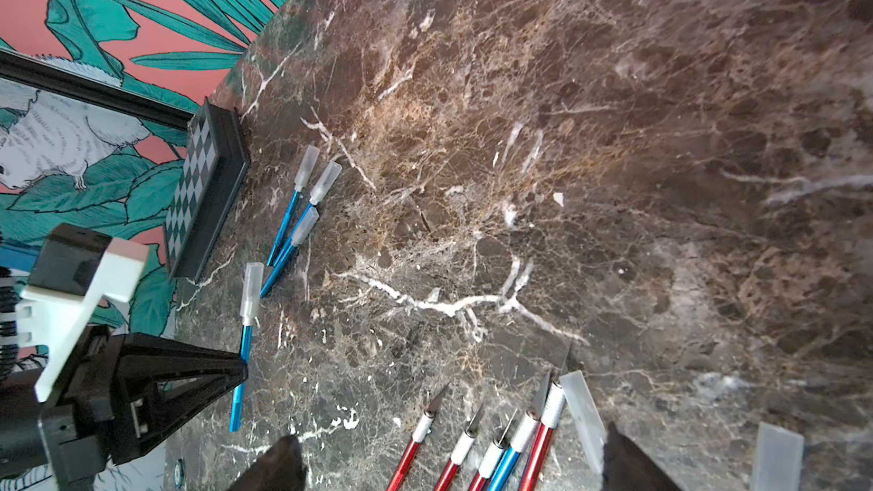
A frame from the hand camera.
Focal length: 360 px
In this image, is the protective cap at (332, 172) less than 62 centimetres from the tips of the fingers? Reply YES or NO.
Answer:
YES
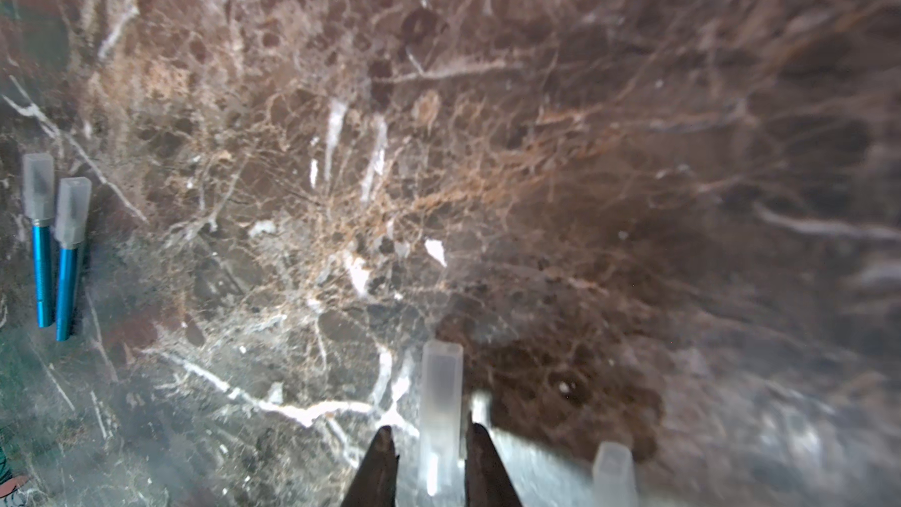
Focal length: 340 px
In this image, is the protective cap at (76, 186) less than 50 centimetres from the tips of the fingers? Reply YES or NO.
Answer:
YES
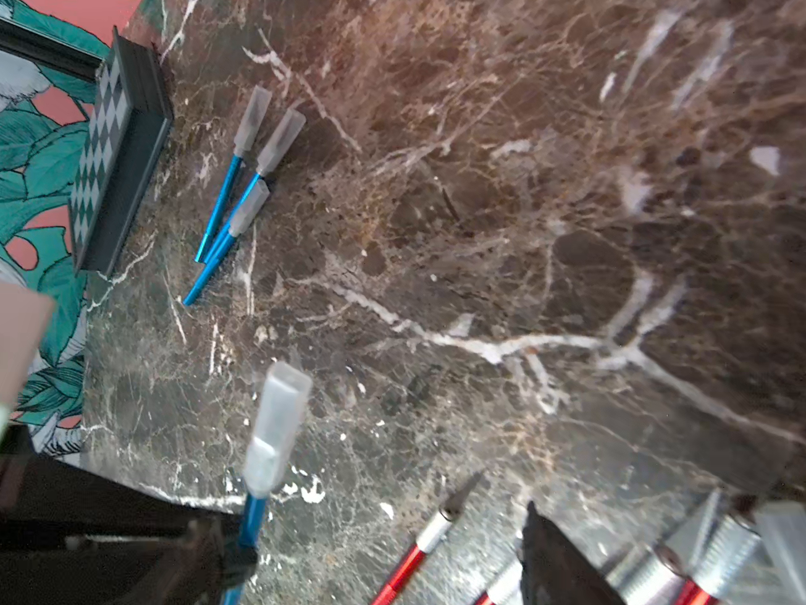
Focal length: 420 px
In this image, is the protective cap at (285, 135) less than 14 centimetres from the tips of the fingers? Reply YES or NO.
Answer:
NO
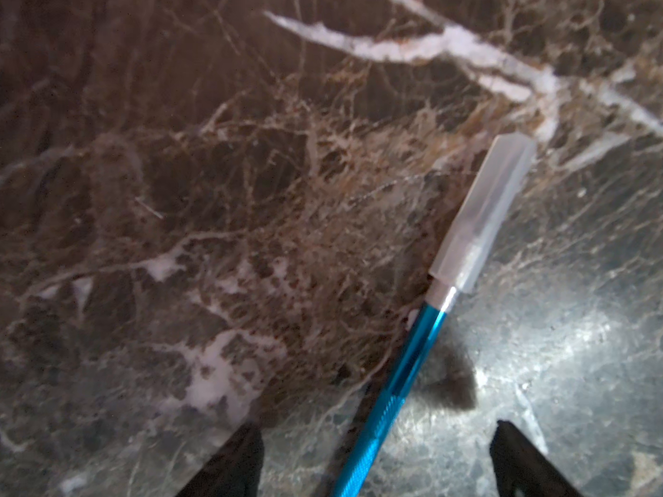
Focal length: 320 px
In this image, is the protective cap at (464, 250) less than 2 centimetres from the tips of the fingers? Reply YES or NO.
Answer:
NO
